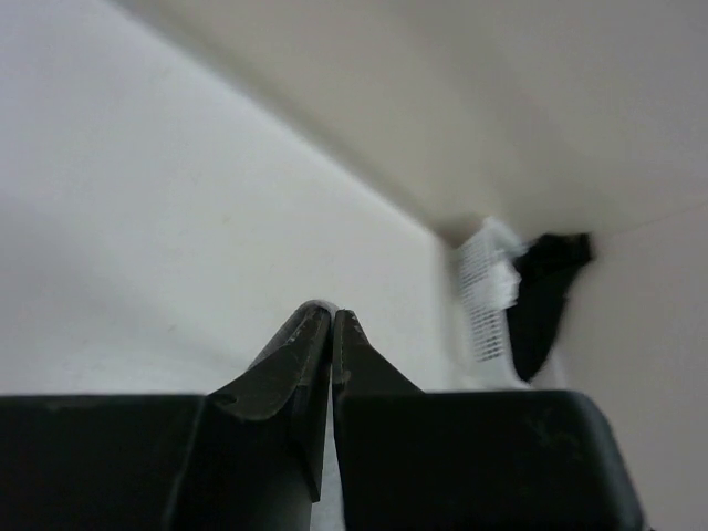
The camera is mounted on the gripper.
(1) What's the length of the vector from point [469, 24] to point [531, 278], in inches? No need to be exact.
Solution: 22 inches
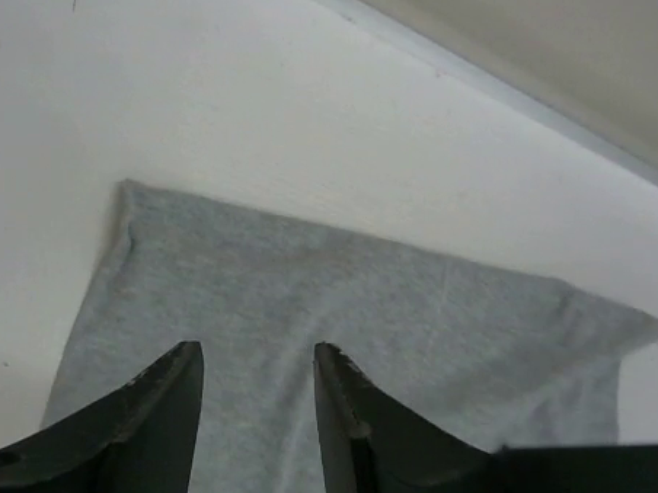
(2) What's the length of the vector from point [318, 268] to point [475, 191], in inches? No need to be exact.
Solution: 5 inches
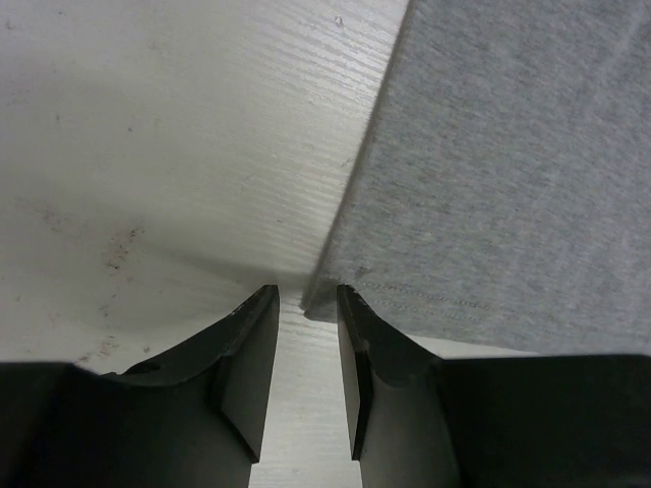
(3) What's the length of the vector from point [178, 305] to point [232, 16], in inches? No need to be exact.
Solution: 4 inches
